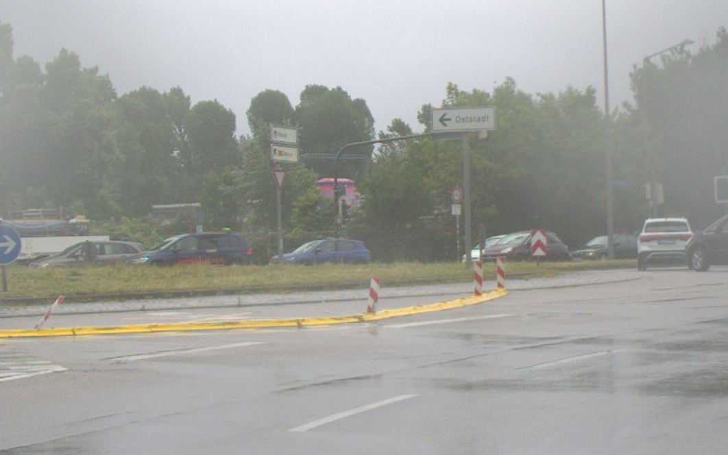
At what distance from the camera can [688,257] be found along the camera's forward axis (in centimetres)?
6934

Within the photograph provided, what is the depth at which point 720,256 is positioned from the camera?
60728 millimetres

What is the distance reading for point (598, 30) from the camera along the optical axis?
45.5 m

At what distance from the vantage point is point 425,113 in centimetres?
4537

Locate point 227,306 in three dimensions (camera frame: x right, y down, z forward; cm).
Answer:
(-194, 112, 3334)

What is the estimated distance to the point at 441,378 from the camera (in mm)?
45603

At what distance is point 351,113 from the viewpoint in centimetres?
4560

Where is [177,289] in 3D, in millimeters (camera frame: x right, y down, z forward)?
(-2810, 925, 35374)

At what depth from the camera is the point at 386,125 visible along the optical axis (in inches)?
1794

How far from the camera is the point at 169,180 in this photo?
35.0 metres

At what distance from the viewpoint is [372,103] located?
4507 centimetres

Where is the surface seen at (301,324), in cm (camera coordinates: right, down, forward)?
(-77, 118, 2875)
